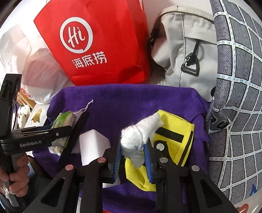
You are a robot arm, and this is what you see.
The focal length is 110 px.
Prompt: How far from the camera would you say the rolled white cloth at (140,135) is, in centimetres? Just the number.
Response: 10.7

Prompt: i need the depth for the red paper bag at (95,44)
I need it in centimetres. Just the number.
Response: 16.5

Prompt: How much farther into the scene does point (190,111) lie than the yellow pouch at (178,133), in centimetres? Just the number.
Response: 2.3

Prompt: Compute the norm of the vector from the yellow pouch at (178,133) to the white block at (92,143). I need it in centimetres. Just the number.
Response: 11.1

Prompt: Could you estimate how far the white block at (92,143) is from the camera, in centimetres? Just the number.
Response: 12.3

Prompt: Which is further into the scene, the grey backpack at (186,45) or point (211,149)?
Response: grey backpack at (186,45)

